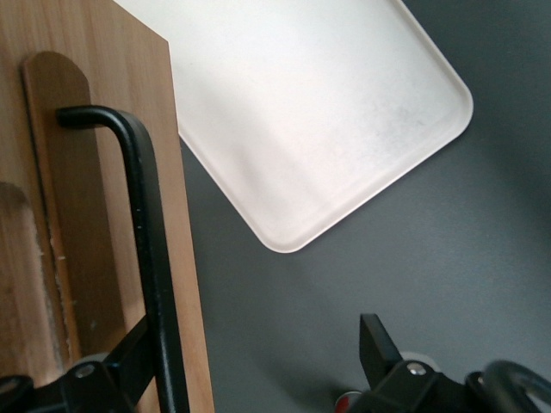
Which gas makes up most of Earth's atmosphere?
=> Nitrogen
Under 0.06m from the camera, the black bar handle at (x=148, y=249)? Return a boolean.
=> False
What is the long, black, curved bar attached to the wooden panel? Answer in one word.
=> Handle
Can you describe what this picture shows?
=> A wooden panel with a long black handle stands beside a white, round-cornered tray or board on a dark grey surface, with black gripper parts along the bottom edge.
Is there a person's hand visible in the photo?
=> No, there is no hand in view.
